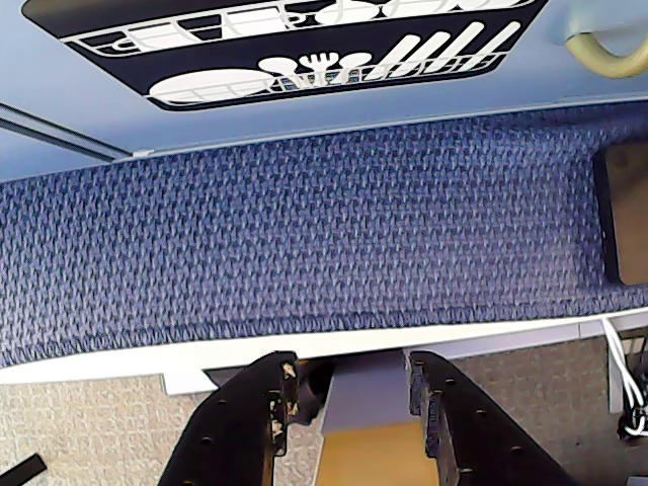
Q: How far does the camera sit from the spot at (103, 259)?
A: The spot at (103, 259) sits about 29 centimetres away.
